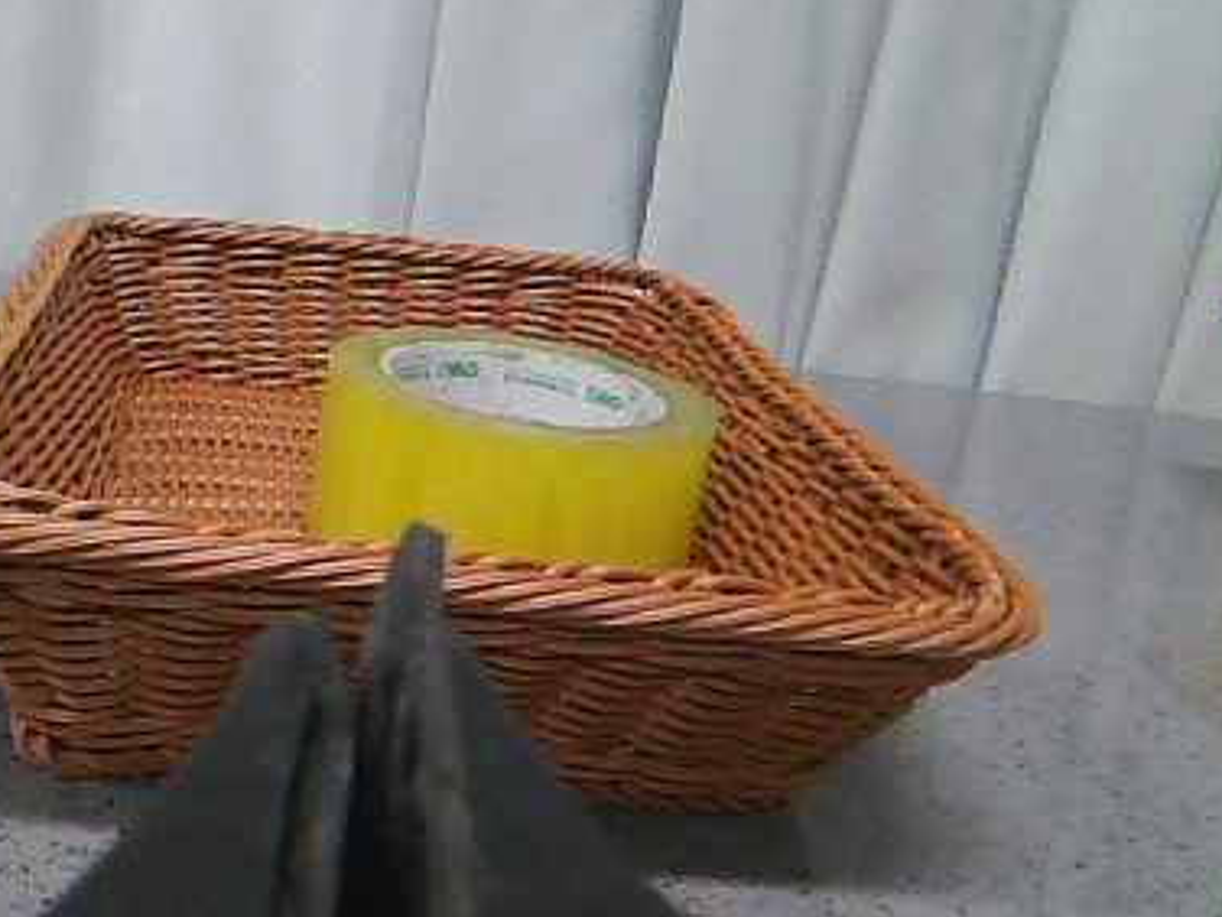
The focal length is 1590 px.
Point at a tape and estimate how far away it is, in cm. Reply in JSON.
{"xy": [544, 450], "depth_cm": 39.8}
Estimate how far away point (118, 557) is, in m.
0.293
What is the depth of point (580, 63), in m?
0.771
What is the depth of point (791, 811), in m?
0.365
